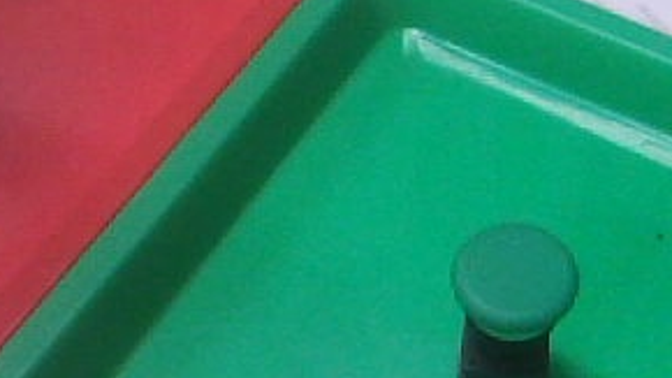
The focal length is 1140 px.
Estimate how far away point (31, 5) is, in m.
0.48
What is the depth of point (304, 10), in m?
0.45
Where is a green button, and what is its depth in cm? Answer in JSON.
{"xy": [513, 270], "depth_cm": 33.7}
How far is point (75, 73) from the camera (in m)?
0.47
